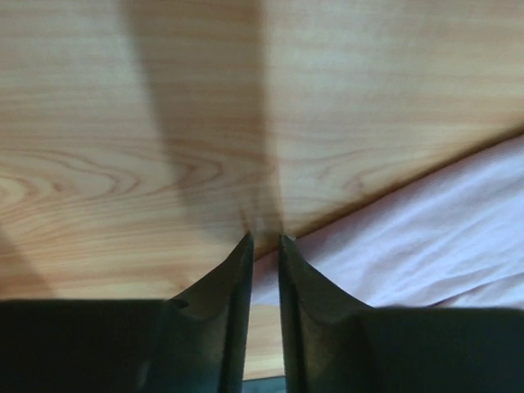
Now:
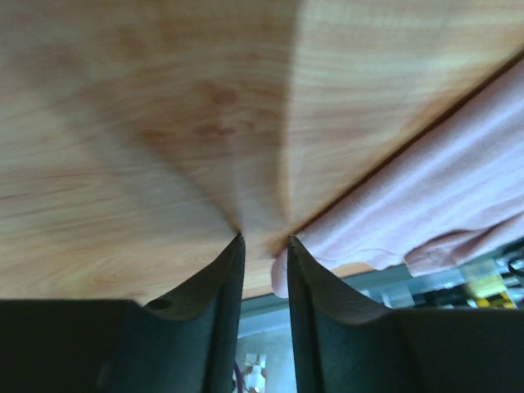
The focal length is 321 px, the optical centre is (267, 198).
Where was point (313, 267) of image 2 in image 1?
on the gripper
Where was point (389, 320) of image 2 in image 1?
on the gripper
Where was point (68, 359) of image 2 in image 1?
on the gripper
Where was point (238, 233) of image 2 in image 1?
on the gripper
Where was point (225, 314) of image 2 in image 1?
on the gripper
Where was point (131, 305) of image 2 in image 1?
on the gripper
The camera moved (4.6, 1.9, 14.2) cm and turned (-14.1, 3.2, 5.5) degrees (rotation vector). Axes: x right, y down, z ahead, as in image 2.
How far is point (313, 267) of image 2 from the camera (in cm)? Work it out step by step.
Match in image 1: it moves with the camera, so can't triangulate
Depth by eye ~ 10.5 cm
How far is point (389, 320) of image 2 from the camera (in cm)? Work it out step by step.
Match in image 1: it moves with the camera, so can't triangulate
Depth by eye ~ 3.6 cm
